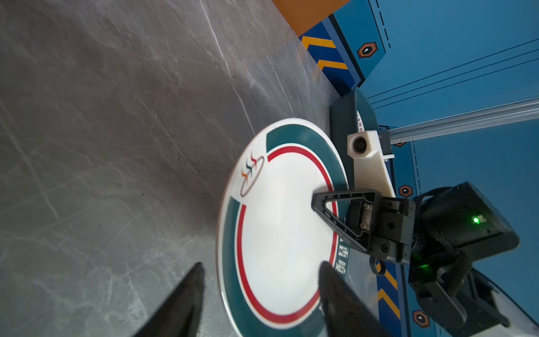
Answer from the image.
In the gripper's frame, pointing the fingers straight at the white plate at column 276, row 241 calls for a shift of 1 centimetre to the right and 4 centimetres down.
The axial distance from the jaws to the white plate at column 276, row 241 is 6 centimetres.
